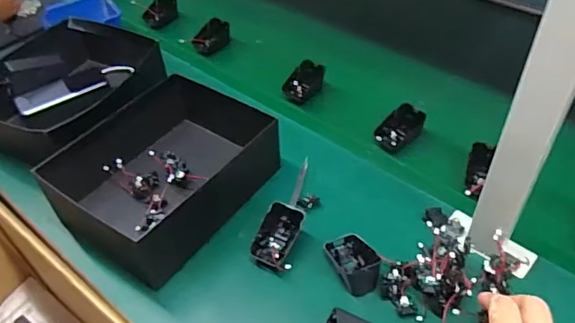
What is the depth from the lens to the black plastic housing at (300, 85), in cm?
78.8
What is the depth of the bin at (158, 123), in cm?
64.5
